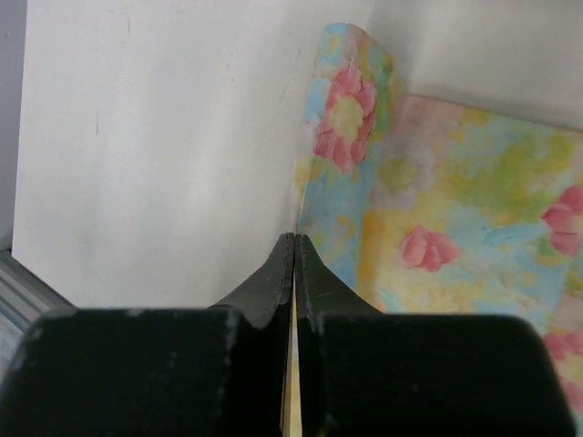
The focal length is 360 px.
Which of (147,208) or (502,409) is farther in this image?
(147,208)

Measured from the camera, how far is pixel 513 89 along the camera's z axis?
0.205 meters

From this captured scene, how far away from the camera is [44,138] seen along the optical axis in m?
0.405

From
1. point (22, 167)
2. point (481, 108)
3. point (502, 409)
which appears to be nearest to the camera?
point (502, 409)

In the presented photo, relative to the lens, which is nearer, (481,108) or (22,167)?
(481,108)

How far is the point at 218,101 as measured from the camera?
295 millimetres

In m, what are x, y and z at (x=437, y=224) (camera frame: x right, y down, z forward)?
(0.103, 0.012, 0.248)

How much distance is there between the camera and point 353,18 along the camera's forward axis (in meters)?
0.240

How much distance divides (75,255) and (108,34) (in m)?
0.236

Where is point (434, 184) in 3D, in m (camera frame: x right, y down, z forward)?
(0.100, -0.017, 0.248)

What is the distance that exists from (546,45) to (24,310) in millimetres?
592

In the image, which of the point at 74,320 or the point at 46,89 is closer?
the point at 74,320

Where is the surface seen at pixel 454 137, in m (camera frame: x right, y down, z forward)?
(0.110, -0.048, 0.239)

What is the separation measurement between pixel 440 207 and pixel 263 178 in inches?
5.21

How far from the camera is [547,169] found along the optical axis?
0.216 m

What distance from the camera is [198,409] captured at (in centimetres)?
3.7

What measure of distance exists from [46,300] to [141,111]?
278mm

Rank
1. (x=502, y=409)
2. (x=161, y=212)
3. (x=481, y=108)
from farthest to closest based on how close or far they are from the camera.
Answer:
(x=161, y=212) → (x=481, y=108) → (x=502, y=409)

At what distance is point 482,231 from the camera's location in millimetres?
236

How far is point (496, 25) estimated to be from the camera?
20.4 centimetres

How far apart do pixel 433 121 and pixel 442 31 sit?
5.5cm

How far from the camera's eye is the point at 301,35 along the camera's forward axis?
0.259 metres

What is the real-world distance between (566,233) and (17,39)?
21.51 inches
